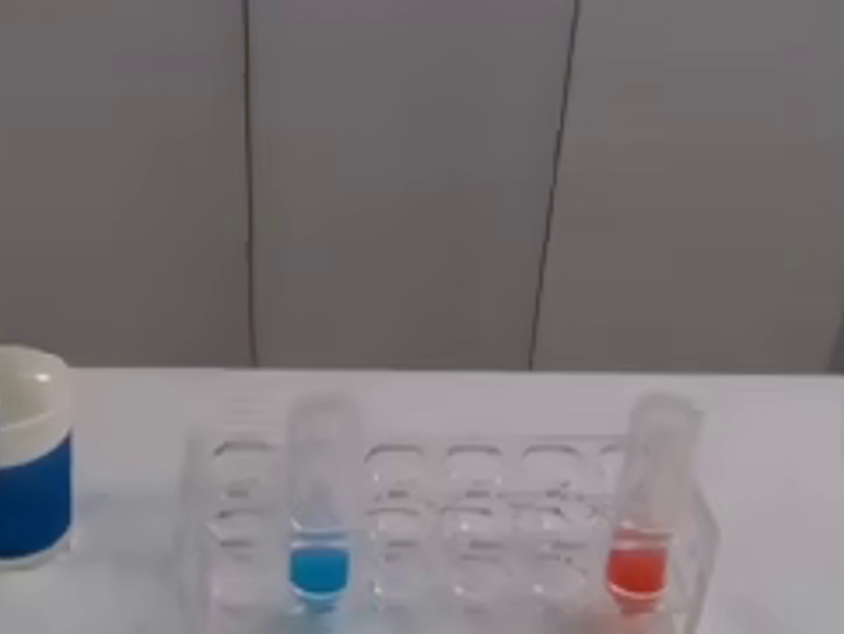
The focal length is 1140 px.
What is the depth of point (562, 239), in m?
1.51
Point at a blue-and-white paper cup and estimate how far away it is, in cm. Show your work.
Position in the image: (22, 509)
Opposite edges: (14, 566), (42, 351)
Apparent span = √((42 − 14)² + (566 − 351)²) = 217 px
True span ≈ 10.8 cm
Distance = focal length × true span / apparent span = 1140 × 10.8 / 217 = 56.7 cm
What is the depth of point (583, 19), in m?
1.35
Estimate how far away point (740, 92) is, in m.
1.26
